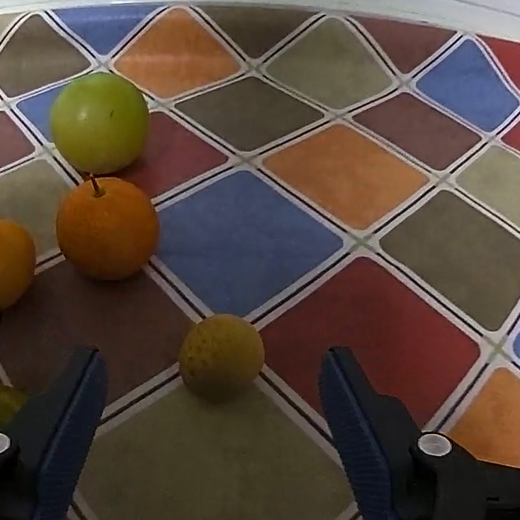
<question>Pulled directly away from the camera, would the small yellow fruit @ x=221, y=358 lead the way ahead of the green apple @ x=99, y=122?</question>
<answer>no</answer>
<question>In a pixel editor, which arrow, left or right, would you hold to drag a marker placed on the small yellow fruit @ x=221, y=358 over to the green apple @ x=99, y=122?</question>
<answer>left</answer>
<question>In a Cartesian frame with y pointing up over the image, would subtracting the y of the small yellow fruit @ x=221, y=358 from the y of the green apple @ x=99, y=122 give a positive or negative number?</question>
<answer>positive</answer>
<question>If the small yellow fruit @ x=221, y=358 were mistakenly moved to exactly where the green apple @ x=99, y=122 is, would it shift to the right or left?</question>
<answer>left</answer>
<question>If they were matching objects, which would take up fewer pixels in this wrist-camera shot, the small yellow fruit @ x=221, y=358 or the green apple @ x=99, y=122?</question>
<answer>the green apple</answer>
